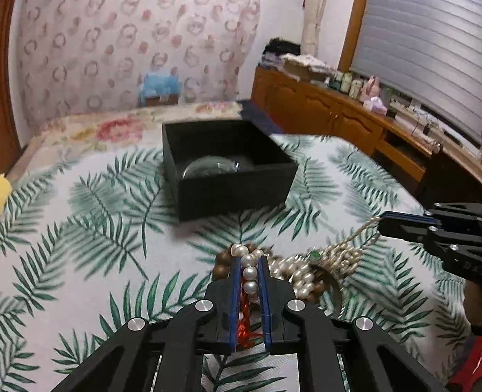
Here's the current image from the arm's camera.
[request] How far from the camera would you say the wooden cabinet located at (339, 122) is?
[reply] 1.346 meters.
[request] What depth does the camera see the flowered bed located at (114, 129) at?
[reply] 0.968 meters.
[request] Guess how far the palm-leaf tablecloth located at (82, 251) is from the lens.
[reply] 0.165 meters.
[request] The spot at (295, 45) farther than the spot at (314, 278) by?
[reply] 1.606 meters.
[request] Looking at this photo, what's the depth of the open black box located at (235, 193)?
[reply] 0.216 meters.
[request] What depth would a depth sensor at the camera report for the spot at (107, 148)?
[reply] 0.827 meters.
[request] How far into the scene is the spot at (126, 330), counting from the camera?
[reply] 0.060 meters.
